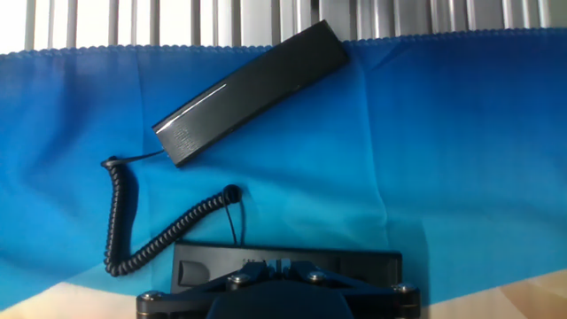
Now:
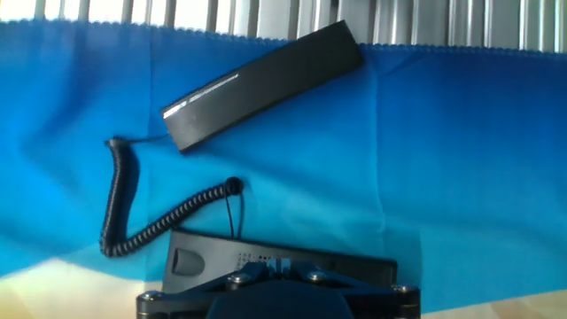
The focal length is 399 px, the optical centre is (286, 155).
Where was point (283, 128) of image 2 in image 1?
[277, 128]
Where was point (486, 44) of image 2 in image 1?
[471, 28]
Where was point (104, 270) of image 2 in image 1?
[109, 289]
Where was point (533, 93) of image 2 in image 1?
[519, 72]
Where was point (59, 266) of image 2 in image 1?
[67, 288]
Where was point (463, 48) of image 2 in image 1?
[448, 34]
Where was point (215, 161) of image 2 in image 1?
[211, 169]
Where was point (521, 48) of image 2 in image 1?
[506, 27]
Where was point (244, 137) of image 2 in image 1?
[237, 142]
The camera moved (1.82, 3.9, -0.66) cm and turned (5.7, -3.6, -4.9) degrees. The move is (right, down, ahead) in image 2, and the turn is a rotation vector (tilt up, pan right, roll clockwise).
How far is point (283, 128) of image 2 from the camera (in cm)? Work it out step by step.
Match in image 1: (277, 128)
Lens distortion: small
Without the rotation = (277, 128) rotated by (-5.7, 3.6, 4.9) degrees = (303, 168)
Parallax in y = 168 - 128 = 40 px
Pixels from centre = 168 - 155 = 13 px
Depth = (focal length · move down - pixels from centre · move ahead) / parallax = (399 · 3.9 - 13 · (-0.66)) / 40 = (1556.1 - (-8.58)) / 40 = 1564.68 / 40 = 39.1 cm
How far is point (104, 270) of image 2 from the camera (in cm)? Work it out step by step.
Match in image 1: (109, 289)
Lens distortion: small
Without the rotation = (109, 289) rotated by (-5.7, 3.6, 4.9) degrees = (120, 315)
Parallax in y = 315 - 270 = 45 px
Pixels from centre = 315 - 155 = 160 px
Depth = (focal length · move down - pixels from centre · move ahead) / parallax = (399 · 3.9 - 160 · (-0.66)) / 45 = (1556.1 - (-105.6)) / 45 = 1661.7 / 45 = 36.9 cm
